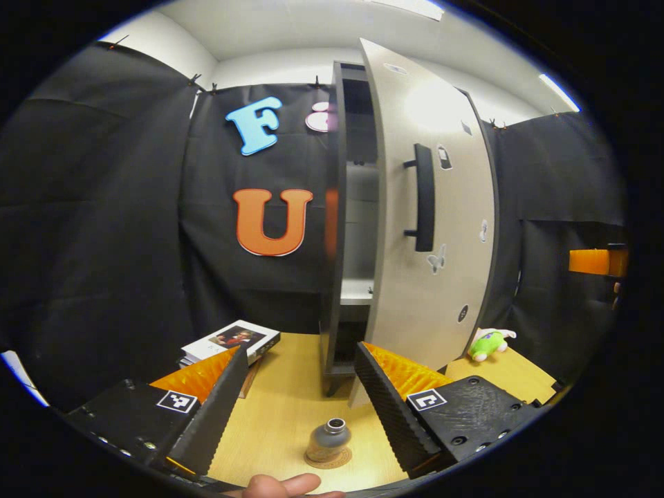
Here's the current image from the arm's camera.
shallower of the surface at (148, 355) and the wooden table at (279, 416): The wooden table at (279, 416)
the dark handle at (424, 197) z-depth: 23.7 centimetres
the cabinet at (337, 228) observed depth: 36.7 centimetres
